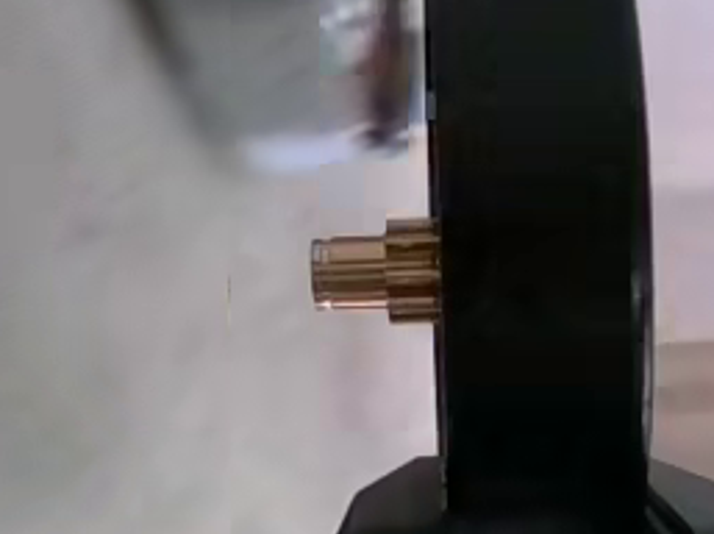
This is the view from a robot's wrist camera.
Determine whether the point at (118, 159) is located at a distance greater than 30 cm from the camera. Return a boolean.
false
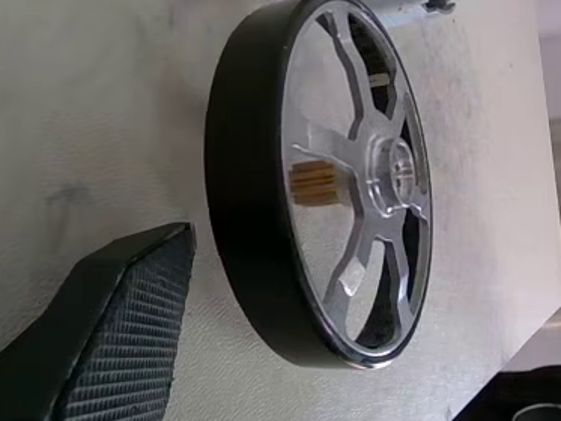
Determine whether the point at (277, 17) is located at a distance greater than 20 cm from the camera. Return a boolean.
false
